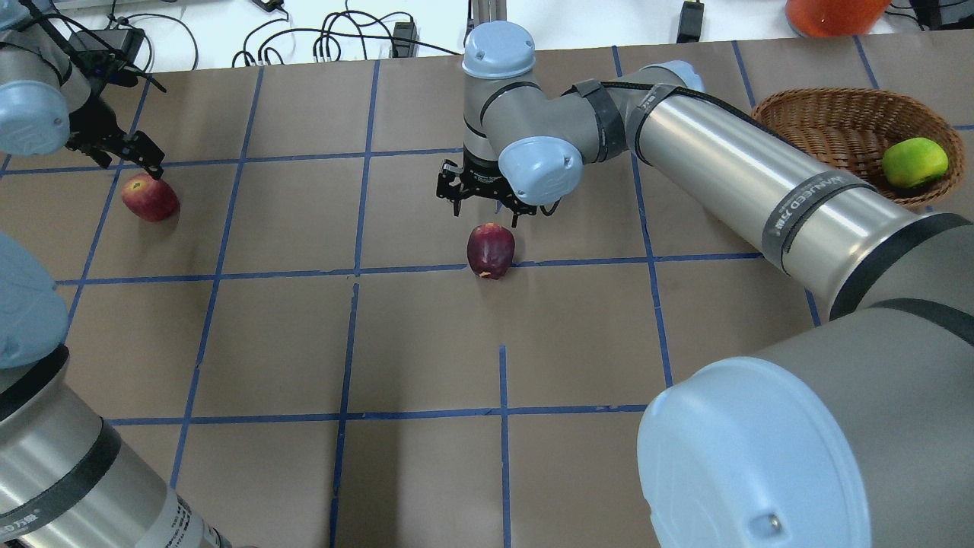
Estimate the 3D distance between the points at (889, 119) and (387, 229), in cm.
89.3
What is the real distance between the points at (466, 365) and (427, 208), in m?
0.295
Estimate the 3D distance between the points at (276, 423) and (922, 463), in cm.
78.3
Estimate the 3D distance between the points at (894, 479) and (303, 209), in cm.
91.4
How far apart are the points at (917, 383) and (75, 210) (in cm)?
122.7
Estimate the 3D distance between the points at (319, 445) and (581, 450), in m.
0.381
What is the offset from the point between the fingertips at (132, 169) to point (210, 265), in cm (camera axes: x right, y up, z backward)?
10.5, -15.6, -4.1
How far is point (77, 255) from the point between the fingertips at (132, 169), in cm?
21.3
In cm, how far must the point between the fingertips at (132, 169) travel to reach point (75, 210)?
22.3
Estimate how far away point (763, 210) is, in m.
0.382
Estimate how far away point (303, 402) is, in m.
0.806
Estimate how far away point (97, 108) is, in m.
0.734
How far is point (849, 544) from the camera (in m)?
0.196
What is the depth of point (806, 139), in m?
0.937
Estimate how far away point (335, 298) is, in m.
0.875
